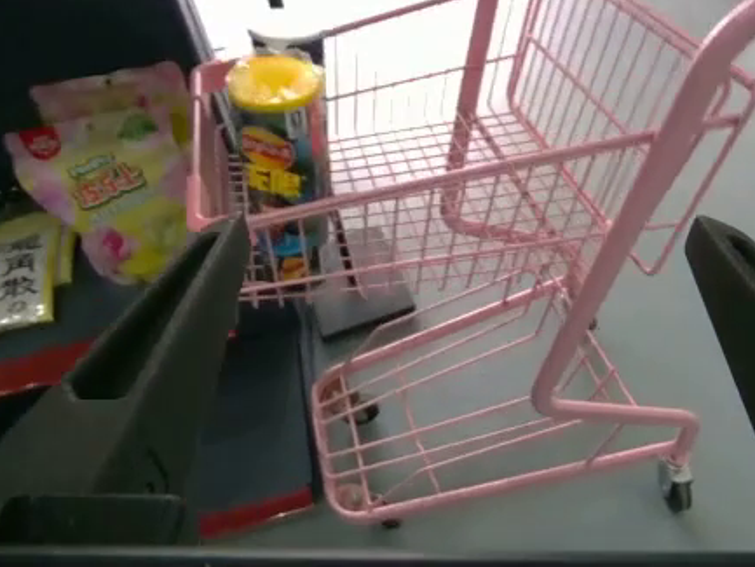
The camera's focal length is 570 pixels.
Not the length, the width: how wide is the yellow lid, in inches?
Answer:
2.7 inches or so.
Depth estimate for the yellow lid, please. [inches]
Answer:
Maybe 16.2 inches.
